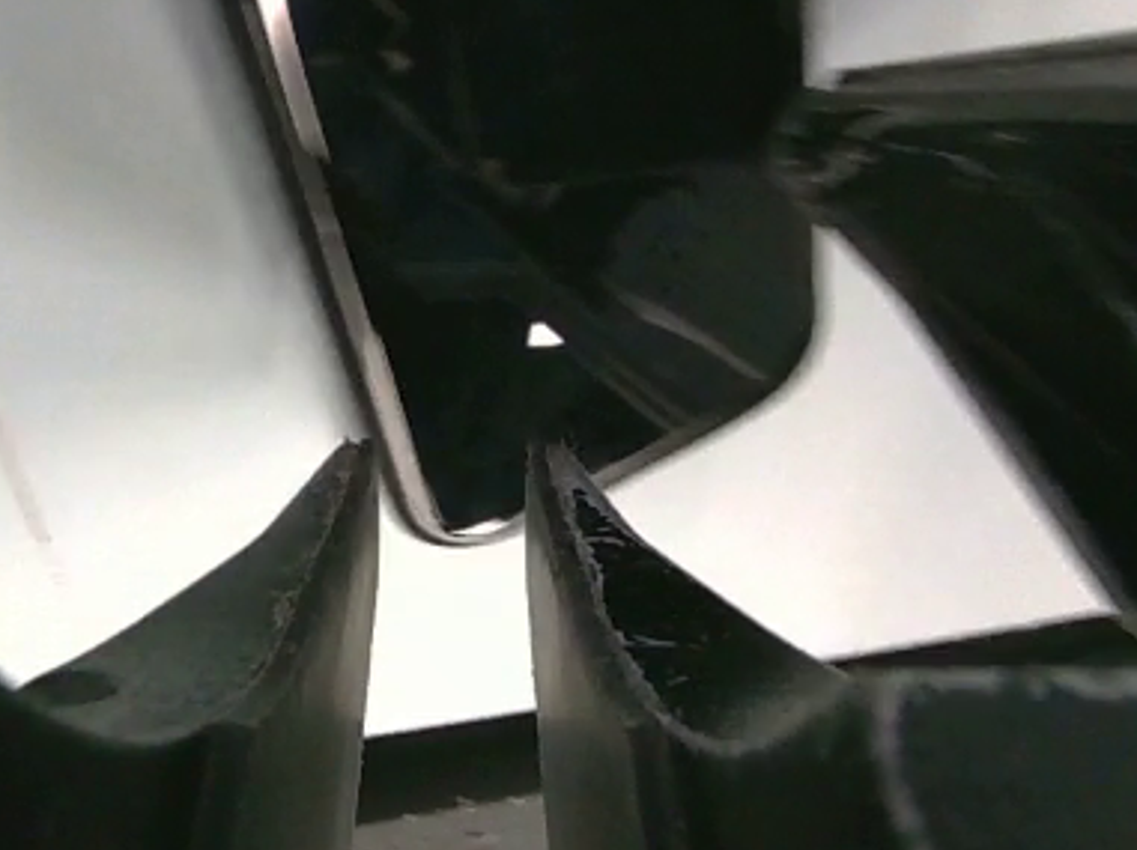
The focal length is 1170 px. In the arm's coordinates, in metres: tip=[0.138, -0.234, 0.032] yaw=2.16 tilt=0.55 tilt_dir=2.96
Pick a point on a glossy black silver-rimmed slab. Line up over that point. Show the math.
Glossy black silver-rimmed slab: at (544, 64)
Spot straight below the gripper: (384, 389)
Offset right in the picture: about 0.023 m
Offset up in the picture: about 0.045 m
Picture right, in the arm's axes = (cos(yaw), sin(yaw)) = (cos(2.16), sin(2.16)) = (-0.556, 0.831)
Picture up, in the arm's axes = (-sin(yaw), cos(yaw)) = (-0.831, -0.556)
Move = offset right * picture right + offset up * picture up = 0.023 * (-0.556, 0.831) + 0.045 * (-0.831, -0.556) = (-0.050, -0.006) m
Goal = tip + move = (0.138, -0.234) + (-0.050, -0.006) = (0.088, -0.240) m
Distance to move = sqrt((-0.050)^2 + (-0.006)^2) = 0.050 m
Already lined up (within 0.02 m)? 0.050 >= 0.02, so no
